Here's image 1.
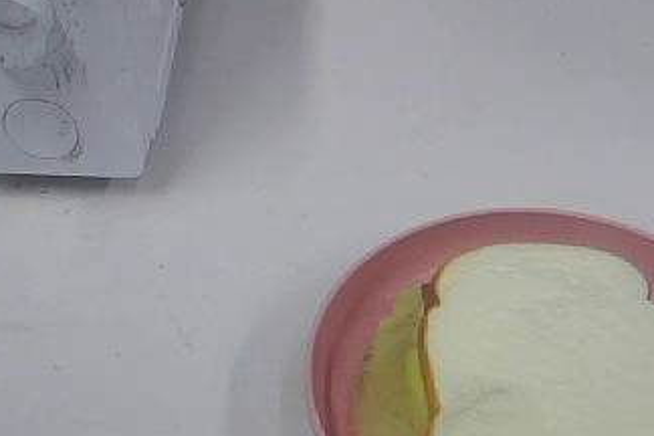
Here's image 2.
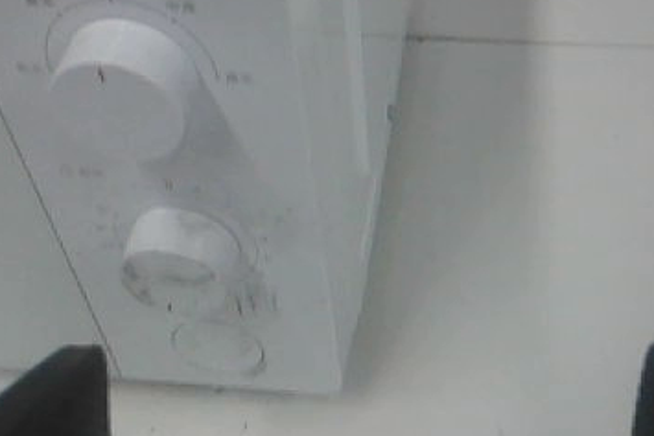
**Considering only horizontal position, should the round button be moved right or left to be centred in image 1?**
right

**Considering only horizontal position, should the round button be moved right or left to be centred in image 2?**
right

